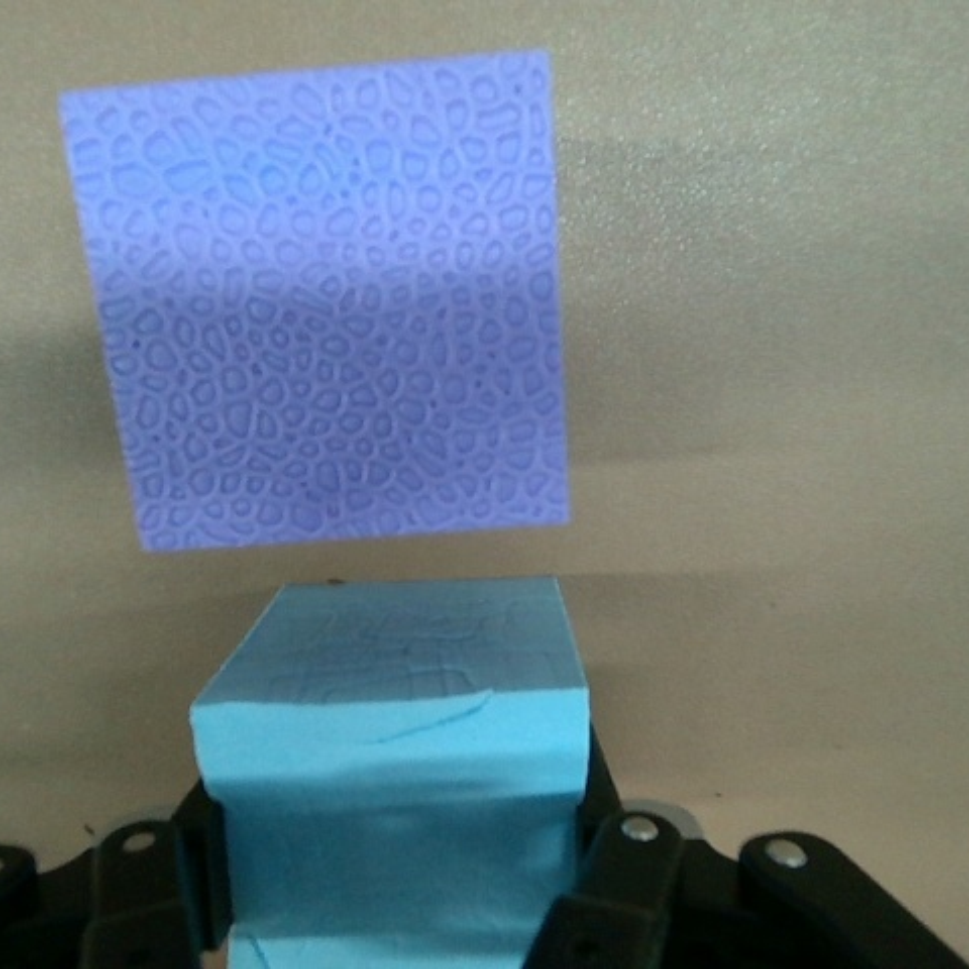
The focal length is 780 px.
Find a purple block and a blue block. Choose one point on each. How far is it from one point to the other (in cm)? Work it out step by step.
Purple block: pixel (321, 247), depth ≈ 9.5 cm
Blue block: pixel (392, 731), depth ≈ 11.9 cm
Offset across the image ≈ 6.7 cm
Depth offset = 11.9 - 9.5 = 2.4 cm
Total distance = sqrt(offset across the image^2 + depth offset^2) = sqrt(6.7^2 + 2.4^2) = 7.1 cm
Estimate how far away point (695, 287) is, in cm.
15.4
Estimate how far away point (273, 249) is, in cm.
9.5
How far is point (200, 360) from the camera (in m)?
0.099
